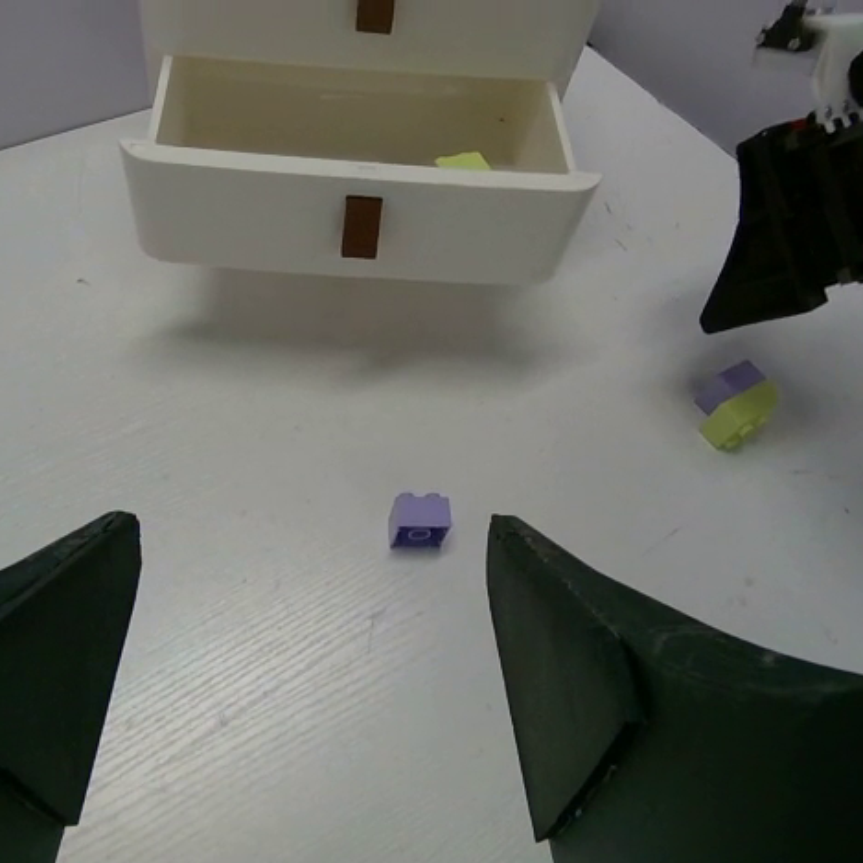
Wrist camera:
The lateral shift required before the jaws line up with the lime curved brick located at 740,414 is 27.2 cm to the right.
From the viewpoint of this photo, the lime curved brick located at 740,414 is 47.6 cm away.
